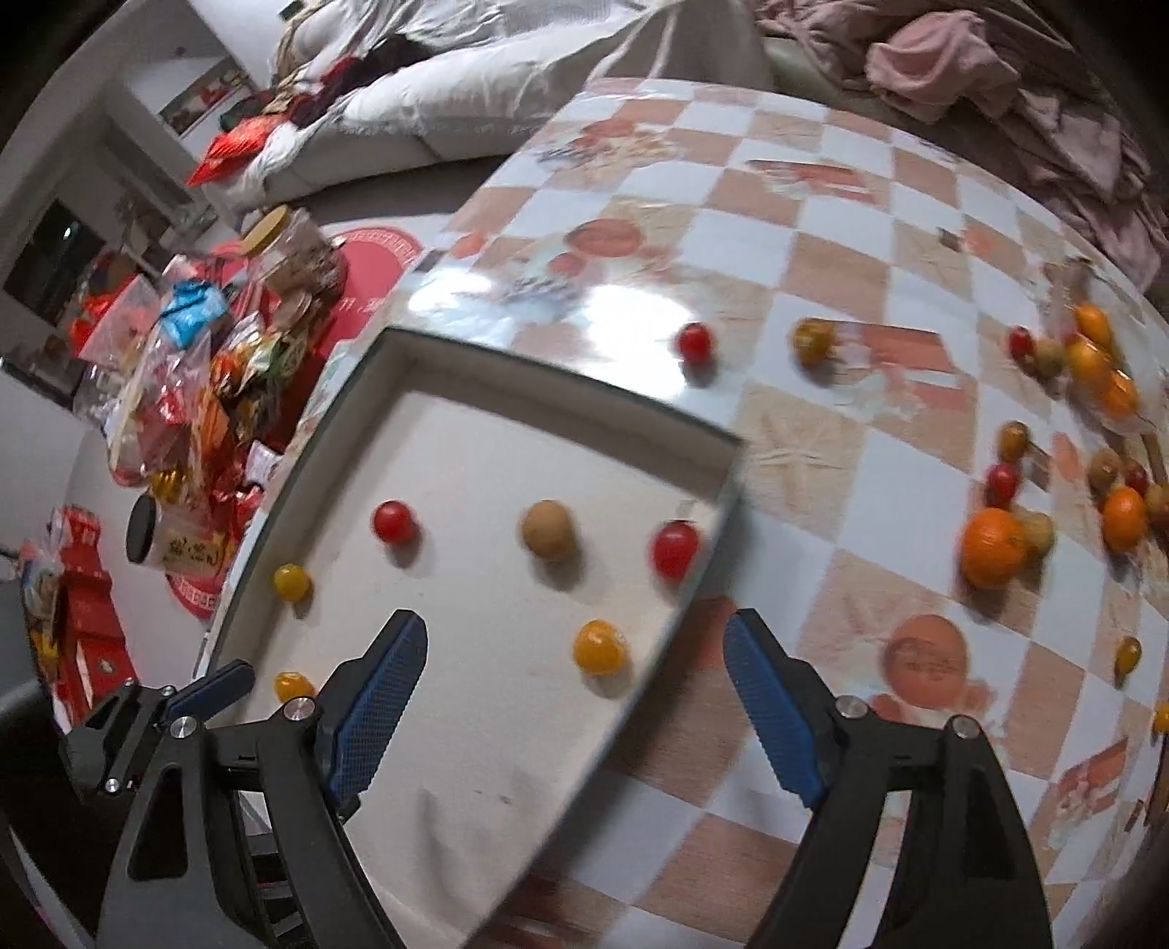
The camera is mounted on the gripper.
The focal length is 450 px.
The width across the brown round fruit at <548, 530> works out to 2.1 cm.
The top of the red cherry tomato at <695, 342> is 1.8 cm above the tabletop.
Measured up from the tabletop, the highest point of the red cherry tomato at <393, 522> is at 2.5 cm.
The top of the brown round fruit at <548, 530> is 2.7 cm above the tabletop.
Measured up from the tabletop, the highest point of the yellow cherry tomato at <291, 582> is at 2.6 cm.
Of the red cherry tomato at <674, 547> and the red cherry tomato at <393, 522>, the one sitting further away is the red cherry tomato at <393, 522>.
